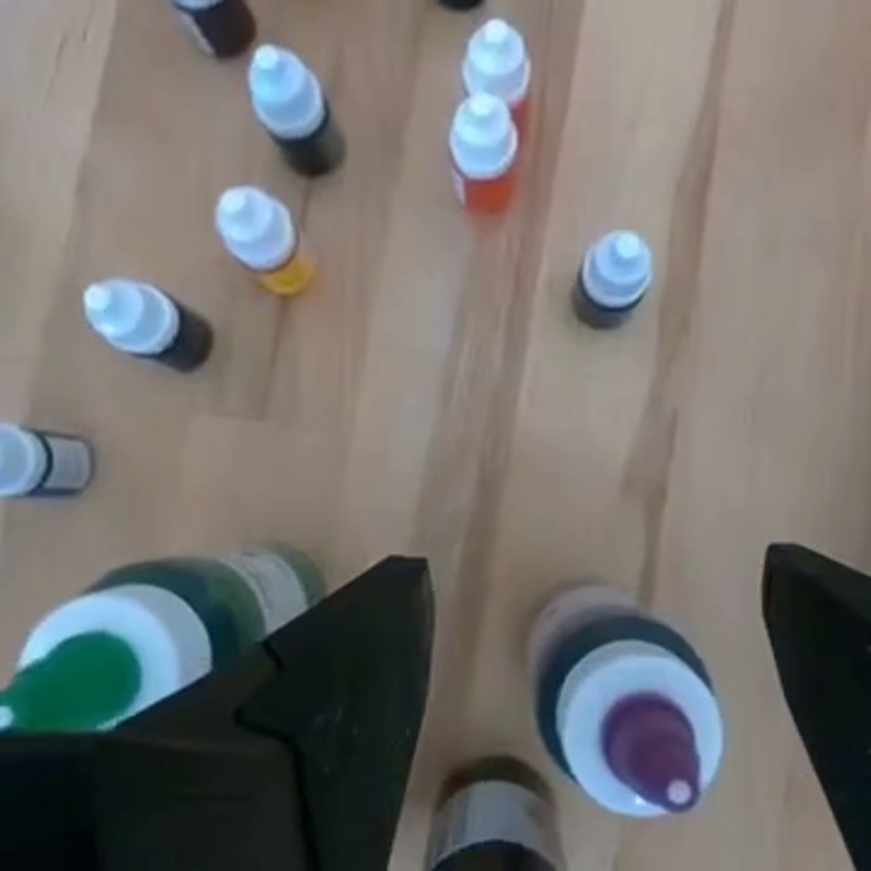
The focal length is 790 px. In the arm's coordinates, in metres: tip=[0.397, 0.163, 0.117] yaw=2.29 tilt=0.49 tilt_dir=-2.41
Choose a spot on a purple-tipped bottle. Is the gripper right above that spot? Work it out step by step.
Purple-tipped bottle: pixel (625, 710)
Going straight down, the gripper lands at: (566, 556)
Error right in the image ≈ 0.005 m
Error up in the image ≈ -0.023 m
Image right, in the arm's axes = (cos(yaw), sin(yaw)) = (cos(2.29), sin(2.29)) = (-0.659, 0.752)
Image up, in the arm's axes = (-sin(yaw), cos(yaw)) = (-0.752, -0.659)
Move = error right · image right + error up · image up = 0.005 · (-0.659, 0.752) + (-0.023) · (-0.752, -0.659) = (0.014, 0.019) m
Target = tip + move = (0.397, 0.163) + (0.014, 0.019) = (0.411, 0.182) m
Length of the move = √(0.014² + 0.019²) = 0.024 m
Lined up (within 0.02 m)? 0.024 ≥ 0.02, so no
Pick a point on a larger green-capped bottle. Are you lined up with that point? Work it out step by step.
Larger green-capped bottle: pixel (136, 642)
Going straight down, the gripper lands at: (566, 556)
Error right in the image ≈ -0.075 m
Error up in the image ≈ -0.013 m
Image right, in the arm's axes = (cos(yaw), sin(yaw)) = (cos(2.29), sin(2.29)) = (-0.659, 0.752)
Image up, in the arm's axes = (-sin(yaw), cos(yaw)) = (-0.752, -0.659)
Move = error right · image right + error up · image up = -0.075 · (-0.659, 0.752) + (-0.013) · (-0.752, -0.659) = (0.059, -0.048) m
Target = tip + move = (0.397, 0.163) + (0.059, -0.048) = (0.456, 0.115) m
Length of the move = √(0.059² + (-0.048)²) = 0.076 m
Lined up (within 0.02 m)? 0.076 ≥ 0.02, so no
